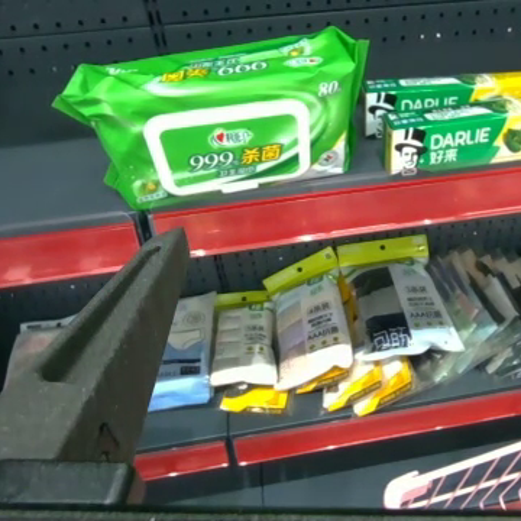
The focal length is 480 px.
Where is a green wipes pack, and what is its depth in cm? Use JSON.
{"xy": [217, 123], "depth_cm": 34.5}
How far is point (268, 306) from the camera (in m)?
0.891
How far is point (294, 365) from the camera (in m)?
0.817
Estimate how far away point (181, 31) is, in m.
0.562
